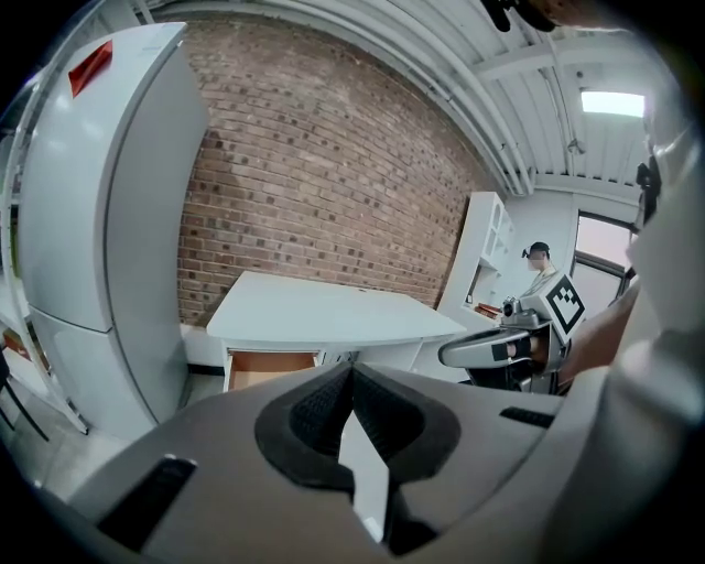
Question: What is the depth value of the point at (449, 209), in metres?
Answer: Its depth is about 1.445 metres.

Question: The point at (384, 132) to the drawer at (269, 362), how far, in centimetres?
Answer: Somewhere around 152.6 centimetres.

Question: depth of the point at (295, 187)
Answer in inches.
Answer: Approximately 33.2 inches.

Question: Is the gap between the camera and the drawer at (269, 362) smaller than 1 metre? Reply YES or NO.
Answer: YES.

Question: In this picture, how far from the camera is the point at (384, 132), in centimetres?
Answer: 94.5 centimetres, roughly.

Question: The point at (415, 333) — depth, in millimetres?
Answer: Its depth is about 684 millimetres.

